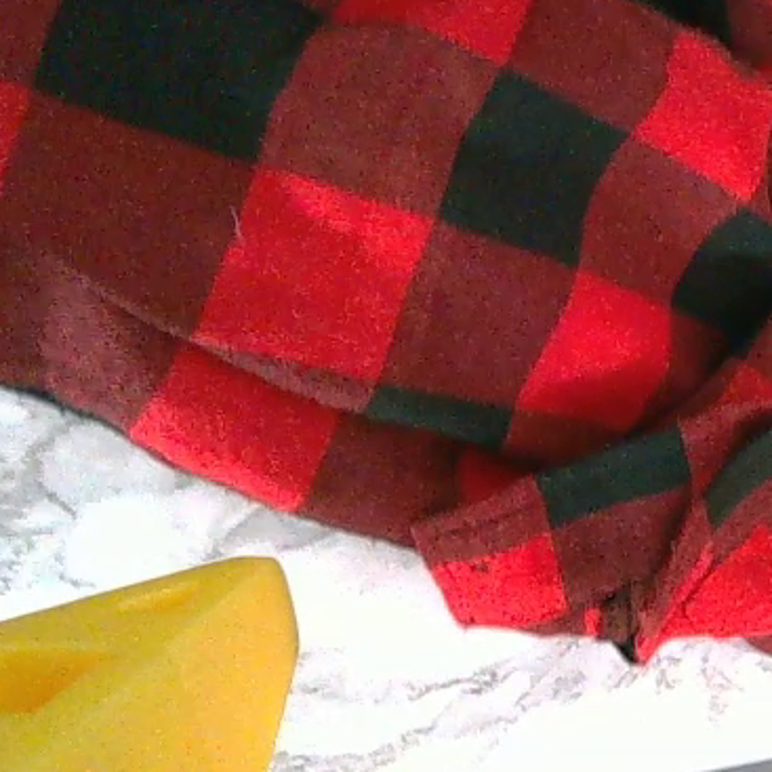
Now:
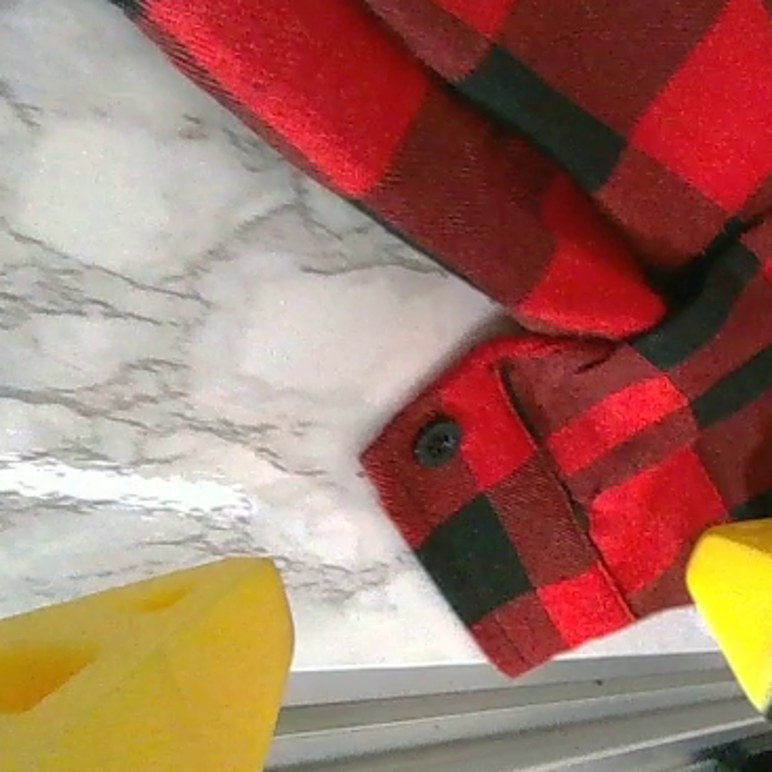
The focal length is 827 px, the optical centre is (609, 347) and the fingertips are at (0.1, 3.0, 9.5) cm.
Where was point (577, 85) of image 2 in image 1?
[457, 384]
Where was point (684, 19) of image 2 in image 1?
[539, 314]
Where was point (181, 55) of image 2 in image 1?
[156, 454]
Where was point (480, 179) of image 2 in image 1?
[391, 469]
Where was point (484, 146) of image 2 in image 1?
[391, 445]
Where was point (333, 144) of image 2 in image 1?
[268, 481]
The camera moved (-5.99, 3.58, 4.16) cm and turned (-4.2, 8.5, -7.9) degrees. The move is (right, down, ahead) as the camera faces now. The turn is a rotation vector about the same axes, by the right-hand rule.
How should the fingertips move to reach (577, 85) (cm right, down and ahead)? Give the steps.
Match in image 1: (457, 384)
Lens distortion: small
With the camera's turn undone = (457, 384) rotated by (4.2, -8.5, 7.9) degrees = (326, 293)
Parallax in x = 326 - 577 = -251 px
Pixels from centre = 326 - 609 = -283 px
Depth = (focal length * move right - pixels from centre * move ahead) / parallax = (827 * (-5.99) - (-283) * 4.16) / (-251) = (-4953.73 - (-1177.28)) / (-251) = -3776.45 / (-251) = 15.0 cm
Right of the camera = (x - centre x) * depth / focal length = (577 - 609) * 15.0 / 827 = -0.6 cm
Down from the camera = (y - centre y) * depth / focal length = (85 - 347) * 15.0 / 827 = -4.8 cm
Offset = (right, down, depth) - fingertips = (-0.6, -4.8, 15.0) - (0.1, 3.0, 9.5) = (-0.7, -7.8, 5.5) cm
Between the fingers? no
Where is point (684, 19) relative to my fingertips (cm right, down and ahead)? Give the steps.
Match in image 1: (539, 314)
Lens distortion: small
With the camera's turn undone = (539, 314) rotated by (4.2, -8.5, 7.9) degrees = (422, 233)
Parallax in x = 422 - 684 = -262 px
Pixels from centre = 422 - 609 = -187 px
Depth = (focal length * move right - pixels from centre * move ahead) / parallax = (827 * (-5.99) - (-187) * 4.16) / (-262) = (-4953.73 - (-777.92)) / (-262) = -4175.81 / (-262) = 15.9 cm
Right of the camera = (x - centre x) * depth / focal length = (684 - 609) * 15.9 / 827 = 1.4 cm
Down from the camera = (y - centre y) * depth / focal length = (19 - 347) * 15.9 / 827 = -6.3 cm
Offset = (right, down, depth) - fingertips = (1.4, -6.3, 15.9) - (0.1, 3.0, 9.5) = (1.3, -9.3, 6.4) cm
Between the fingers? no
